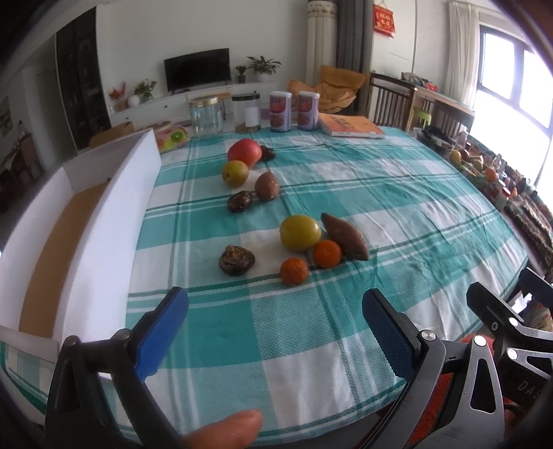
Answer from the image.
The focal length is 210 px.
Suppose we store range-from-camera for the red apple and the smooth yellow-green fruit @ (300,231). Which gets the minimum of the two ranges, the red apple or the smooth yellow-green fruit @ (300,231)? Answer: The smooth yellow-green fruit.
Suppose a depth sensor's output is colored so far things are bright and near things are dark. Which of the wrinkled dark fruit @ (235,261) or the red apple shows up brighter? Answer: The red apple.
